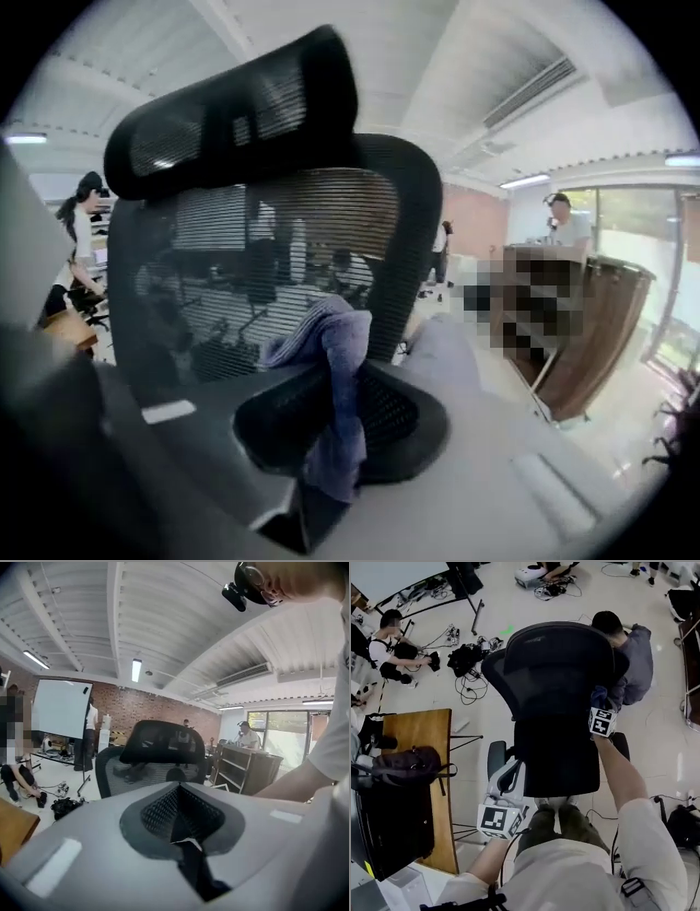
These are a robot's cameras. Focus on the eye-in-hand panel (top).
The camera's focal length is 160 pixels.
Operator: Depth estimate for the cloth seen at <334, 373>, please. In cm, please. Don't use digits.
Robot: Nine centimetres.
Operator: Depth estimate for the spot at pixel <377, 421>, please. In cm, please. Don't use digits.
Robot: Seven centimetres.
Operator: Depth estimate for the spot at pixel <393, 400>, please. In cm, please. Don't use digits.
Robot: Seven centimetres.
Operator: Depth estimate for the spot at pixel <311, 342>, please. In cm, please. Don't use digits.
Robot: Nine centimetres.
